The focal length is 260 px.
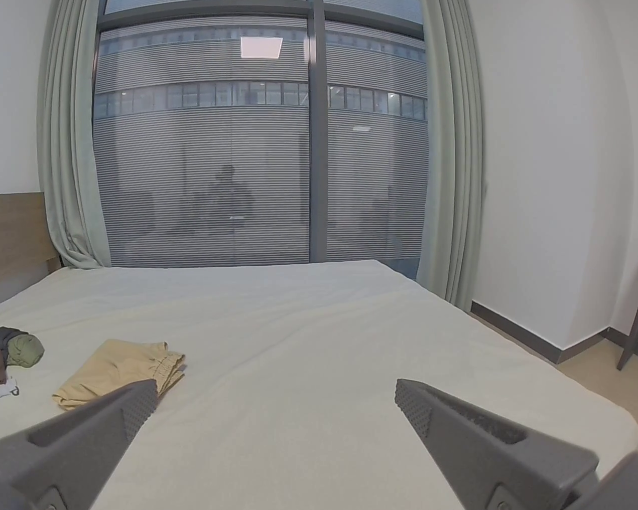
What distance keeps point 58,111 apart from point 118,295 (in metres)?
1.133

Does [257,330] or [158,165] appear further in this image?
[158,165]

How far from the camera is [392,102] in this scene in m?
1.535

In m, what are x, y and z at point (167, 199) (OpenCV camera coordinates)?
(-0.889, -0.337, 1.363)

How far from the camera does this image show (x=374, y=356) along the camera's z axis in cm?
64.0

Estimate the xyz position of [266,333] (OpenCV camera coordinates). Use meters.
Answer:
(-0.148, 0.228, 0.724)

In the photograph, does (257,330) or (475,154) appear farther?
(475,154)

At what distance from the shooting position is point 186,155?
4.401 feet

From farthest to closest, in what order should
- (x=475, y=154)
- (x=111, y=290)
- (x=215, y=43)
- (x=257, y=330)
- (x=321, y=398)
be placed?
(x=475, y=154) → (x=215, y=43) → (x=111, y=290) → (x=257, y=330) → (x=321, y=398)

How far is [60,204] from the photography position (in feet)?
3.232

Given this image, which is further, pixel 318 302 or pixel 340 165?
pixel 340 165

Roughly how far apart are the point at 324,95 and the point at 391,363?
4.599 feet

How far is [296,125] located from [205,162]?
603 millimetres

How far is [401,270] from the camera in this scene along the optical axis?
1.756 metres

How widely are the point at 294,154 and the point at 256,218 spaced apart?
17.97 inches

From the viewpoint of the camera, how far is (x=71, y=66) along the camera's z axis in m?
0.838

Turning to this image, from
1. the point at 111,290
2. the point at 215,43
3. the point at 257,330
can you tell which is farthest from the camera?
the point at 215,43

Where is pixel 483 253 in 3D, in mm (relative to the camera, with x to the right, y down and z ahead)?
(1132, -6, 1667)

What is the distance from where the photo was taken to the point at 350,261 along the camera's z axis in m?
1.650

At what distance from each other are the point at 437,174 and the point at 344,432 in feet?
5.018

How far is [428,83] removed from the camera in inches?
56.45

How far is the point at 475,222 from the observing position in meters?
1.631

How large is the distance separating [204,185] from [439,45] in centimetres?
175.2
